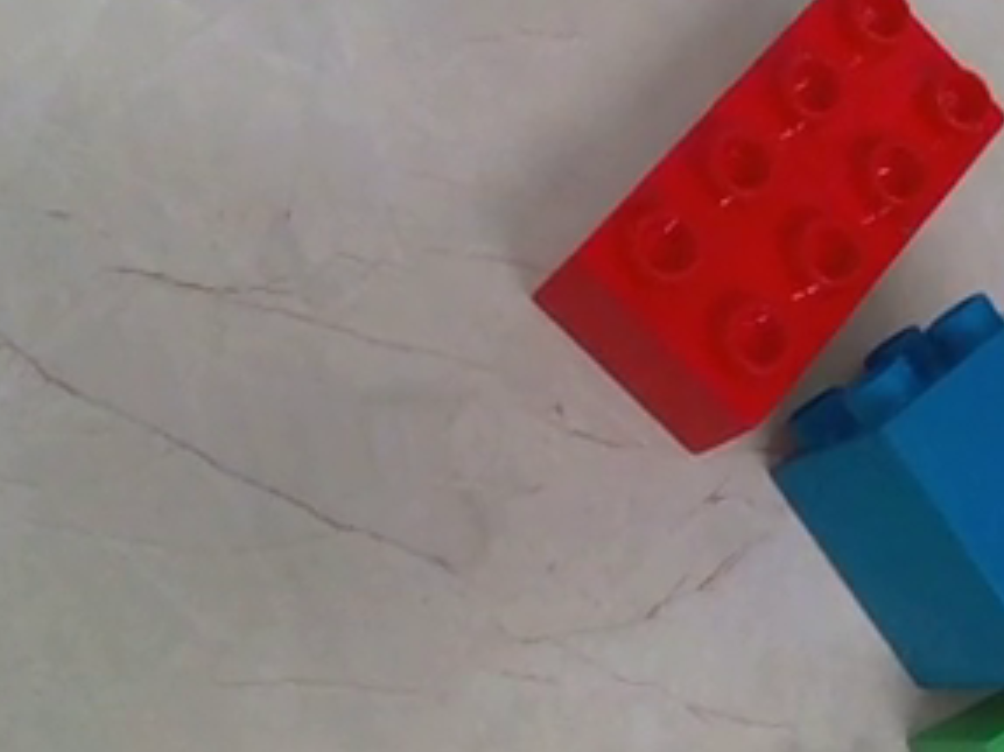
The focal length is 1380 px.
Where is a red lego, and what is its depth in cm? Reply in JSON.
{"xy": [718, 278], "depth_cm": 17.3}
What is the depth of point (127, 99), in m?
0.172
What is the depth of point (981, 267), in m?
0.211
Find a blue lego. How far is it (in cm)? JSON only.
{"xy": [974, 480], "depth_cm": 16.7}
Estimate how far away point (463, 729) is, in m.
0.173
